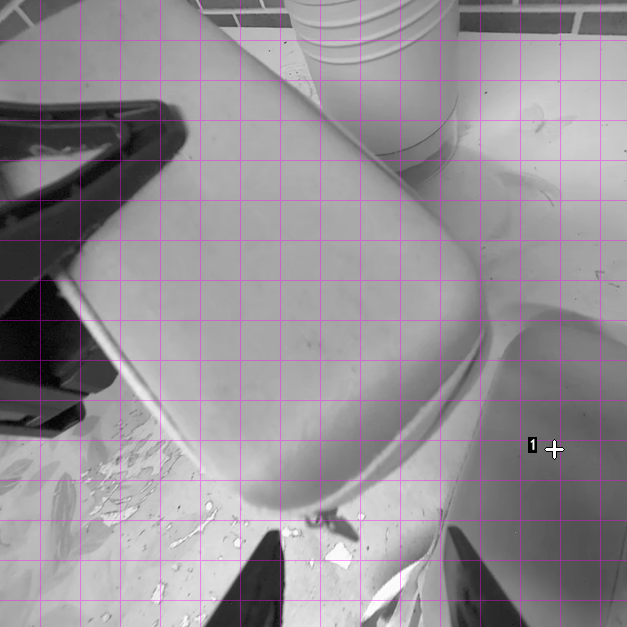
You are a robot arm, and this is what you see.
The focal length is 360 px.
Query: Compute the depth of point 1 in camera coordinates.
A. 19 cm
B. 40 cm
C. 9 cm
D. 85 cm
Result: A. 19 cm
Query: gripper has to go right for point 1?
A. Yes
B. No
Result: A. Yes
